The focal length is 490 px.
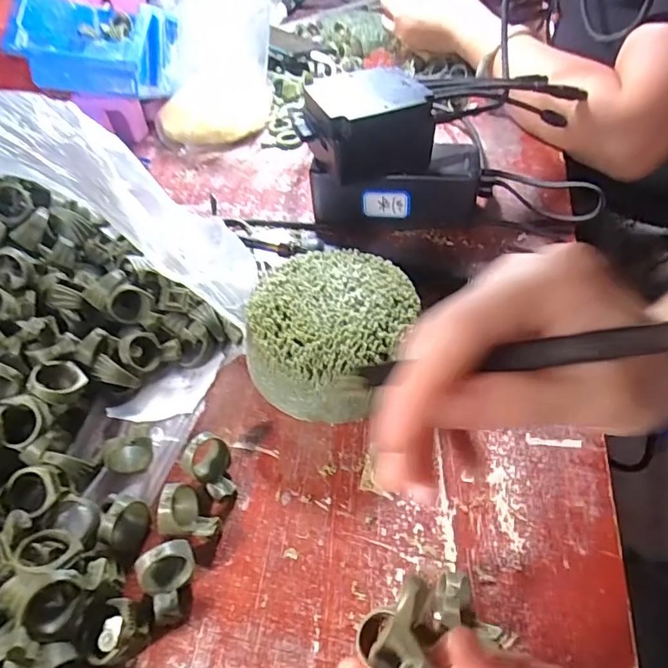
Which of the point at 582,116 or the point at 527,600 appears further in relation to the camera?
the point at 582,116

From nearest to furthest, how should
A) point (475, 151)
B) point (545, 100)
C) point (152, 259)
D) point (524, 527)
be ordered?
point (524, 527) < point (152, 259) < point (475, 151) < point (545, 100)

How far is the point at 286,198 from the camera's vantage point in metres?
0.450

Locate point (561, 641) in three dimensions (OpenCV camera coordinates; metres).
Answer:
(0.095, 0.129, 0.207)

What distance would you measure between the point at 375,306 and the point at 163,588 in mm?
176

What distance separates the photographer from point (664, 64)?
386mm

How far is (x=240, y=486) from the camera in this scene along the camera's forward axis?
26.6 cm

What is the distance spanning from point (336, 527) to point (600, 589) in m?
0.121

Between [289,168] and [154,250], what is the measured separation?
0.258 meters

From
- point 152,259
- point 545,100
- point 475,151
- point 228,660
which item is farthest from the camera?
point 545,100

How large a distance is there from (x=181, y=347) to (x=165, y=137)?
313mm

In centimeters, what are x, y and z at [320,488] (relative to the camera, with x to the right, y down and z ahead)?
(-0.7, 8.1, 26.1)

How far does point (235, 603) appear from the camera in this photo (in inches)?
8.91

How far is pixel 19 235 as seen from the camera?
0.317m

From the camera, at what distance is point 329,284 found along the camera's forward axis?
0.298m

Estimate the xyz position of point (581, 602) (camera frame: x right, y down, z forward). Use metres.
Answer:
(0.108, 0.117, 0.216)

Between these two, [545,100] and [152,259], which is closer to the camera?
[152,259]

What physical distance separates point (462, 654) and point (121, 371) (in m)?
0.232

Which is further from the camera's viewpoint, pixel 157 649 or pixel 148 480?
pixel 148 480

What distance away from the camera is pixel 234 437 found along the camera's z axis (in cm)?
28.6

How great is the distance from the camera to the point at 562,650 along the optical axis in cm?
20.5

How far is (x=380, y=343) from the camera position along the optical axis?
26.9cm

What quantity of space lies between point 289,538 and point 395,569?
5.3 cm
